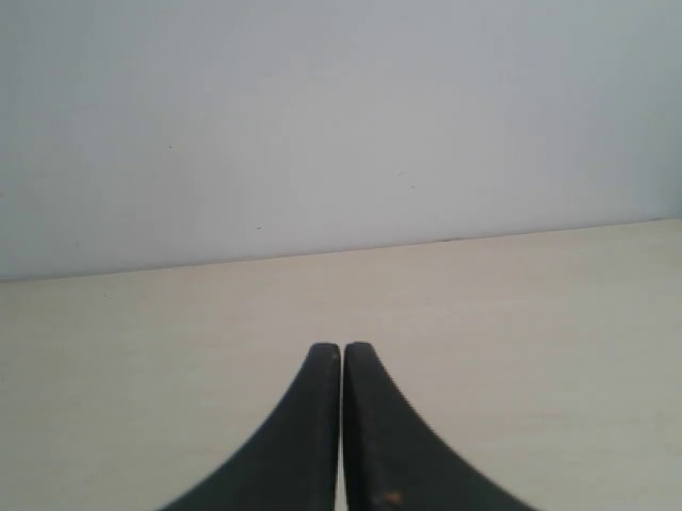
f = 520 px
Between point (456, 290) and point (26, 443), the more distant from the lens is point (456, 290).
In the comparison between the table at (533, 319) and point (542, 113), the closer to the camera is the table at (533, 319).
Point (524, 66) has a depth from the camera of 0.60 m.
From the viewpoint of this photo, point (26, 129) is 0.60 m away.
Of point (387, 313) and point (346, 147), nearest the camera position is point (387, 313).
